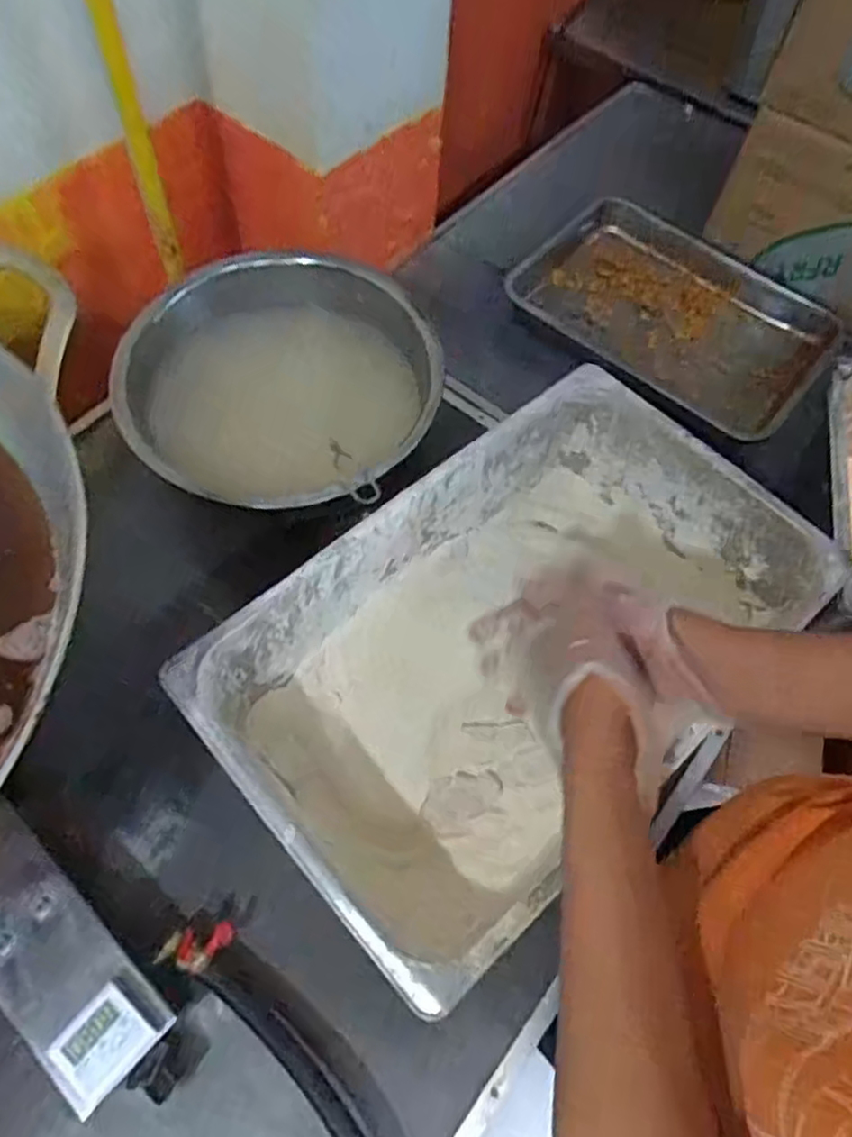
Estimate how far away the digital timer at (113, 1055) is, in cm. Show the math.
Opposite edges: (171, 1014), (77, 1117)
True size ≈ 9.9 cm
Apparent size = √((171 − 77)² + (1117 − 1014)²) = 139 px
Focal length ≈ 710 px
Depth = focal length × true size ÷ apparent size = 710 × 9.9 ÷ 139 = 50.6 cm
